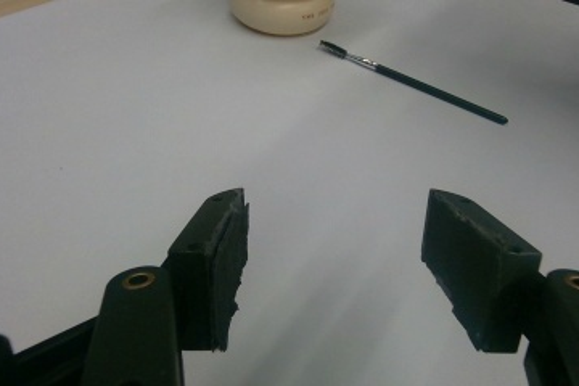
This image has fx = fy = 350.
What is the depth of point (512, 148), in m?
0.255
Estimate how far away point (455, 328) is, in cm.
17.1
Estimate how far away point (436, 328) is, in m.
0.170
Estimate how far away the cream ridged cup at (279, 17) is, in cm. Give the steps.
Actual size ~ 8.6 cm
Opposite edges: (235, 17), (328, 17)
Apparent size = 328 - 235 = 93 px
Depth = focal length * actual size / apparent size = 350 * 8.6 / 93 = 32.4 cm
